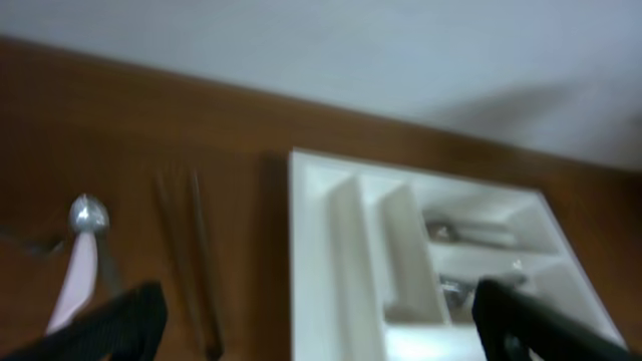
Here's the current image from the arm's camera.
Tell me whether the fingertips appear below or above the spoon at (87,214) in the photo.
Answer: The fingertips appear below the spoon at (87,214) in the photo.
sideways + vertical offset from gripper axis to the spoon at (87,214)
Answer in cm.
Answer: Shift 25.0 centimetres to the left and 11.1 centimetres down.
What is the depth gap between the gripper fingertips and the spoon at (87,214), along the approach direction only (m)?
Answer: About 0.223 metres along the axis.
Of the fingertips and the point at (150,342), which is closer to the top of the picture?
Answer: The fingertips are closer to the top edge than the point at (150,342).
